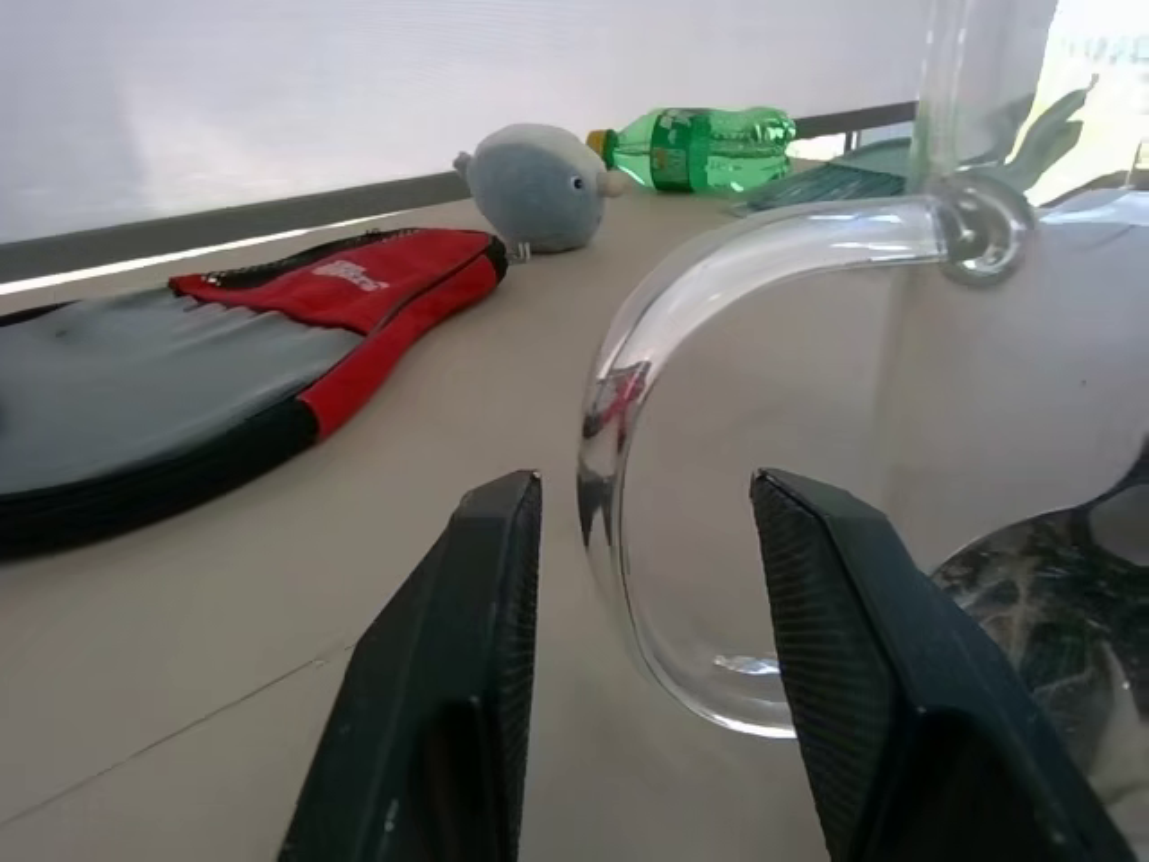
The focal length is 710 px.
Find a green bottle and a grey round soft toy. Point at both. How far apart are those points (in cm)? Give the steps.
Green bottle: at (675, 148), depth ≈ 54.2 cm
Grey round soft toy: at (541, 184), depth ≈ 40.0 cm
Offset across the image ≈ 12.4 cm
Depth offset = 54.2 - 40.0 = 14.2 cm
Straight-line distance = √(offset across the image² + depth offset²) = √(12.4² + 14.2²) = 18.9 cm
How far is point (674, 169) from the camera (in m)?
0.55
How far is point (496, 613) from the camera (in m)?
0.07
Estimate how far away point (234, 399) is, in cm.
22.1
